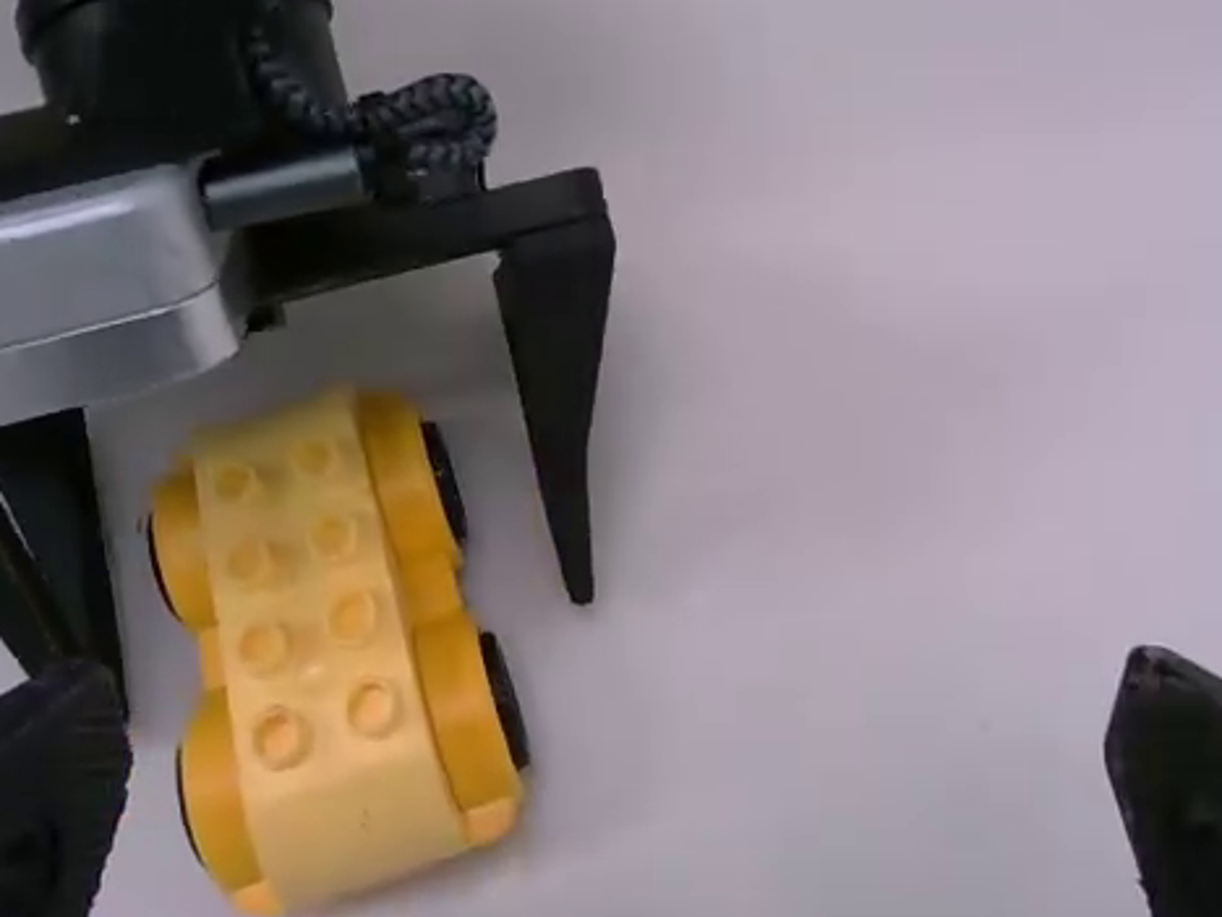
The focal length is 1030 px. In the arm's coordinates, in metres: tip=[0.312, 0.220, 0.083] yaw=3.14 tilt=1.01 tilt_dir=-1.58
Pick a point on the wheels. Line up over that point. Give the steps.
Wheels: pixel (215, 798)
Where the gripper would land: (618, 844)
Gap right in the picture ≈ -0.069 m
Gap up in the picture ≈ 0.005 m
Picture right, in the arm's axes = (cos(yaw), sin(yaw)) = (cos(3.14), sin(3.14)) = (-1.000, 0.002)
Picture up, in the arm's axes = (-sin(yaw), cos(yaw)) = (-0.002, -1.000)
Move = gap right × picture right + gap up × picture up = -0.069 × (-1.000, 0.002) + 0.005 × (-0.002, -1.000) = (0.069, -0.005) m
Goal = tip + move = (0.312, 0.220) + (0.069, -0.005) = (0.381, 0.215) m
Length of the move = √(0.069² + (-0.005)²) = 0.069 m
Already lined up (within 0.02 m)? 0.069 ≥ 0.02, so no
